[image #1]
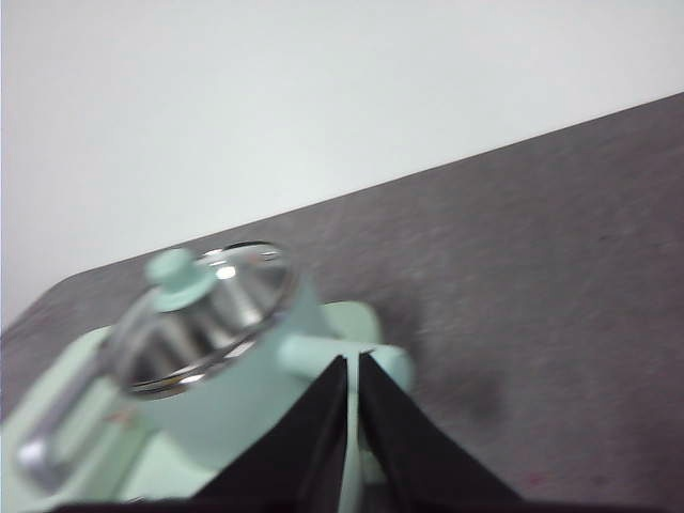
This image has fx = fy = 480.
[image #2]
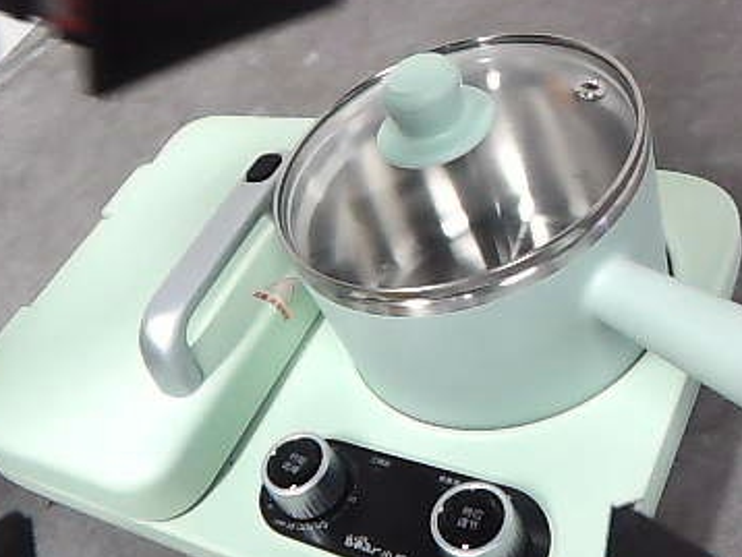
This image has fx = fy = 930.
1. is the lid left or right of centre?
right
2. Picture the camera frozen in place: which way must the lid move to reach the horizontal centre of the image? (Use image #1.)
right
